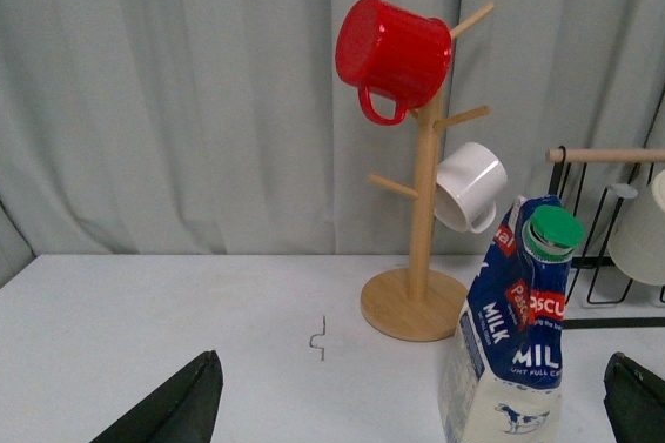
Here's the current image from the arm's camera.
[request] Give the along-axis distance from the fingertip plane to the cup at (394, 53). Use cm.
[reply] 30 centimetres
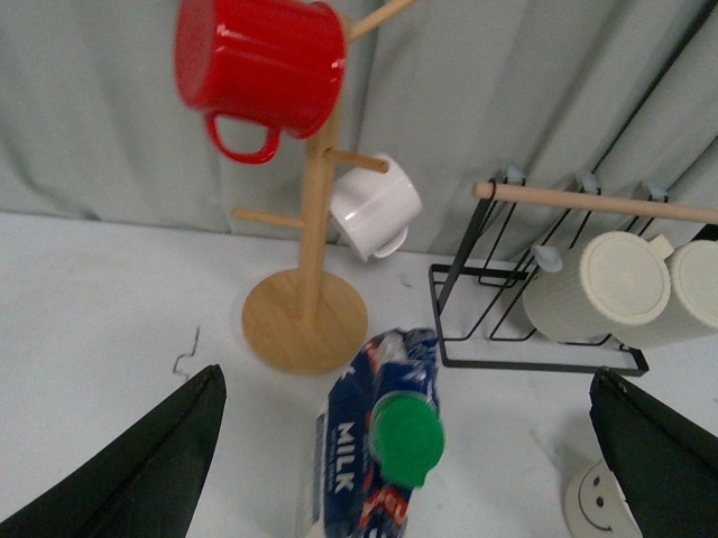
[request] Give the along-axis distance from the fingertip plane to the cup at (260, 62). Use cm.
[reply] 16 centimetres
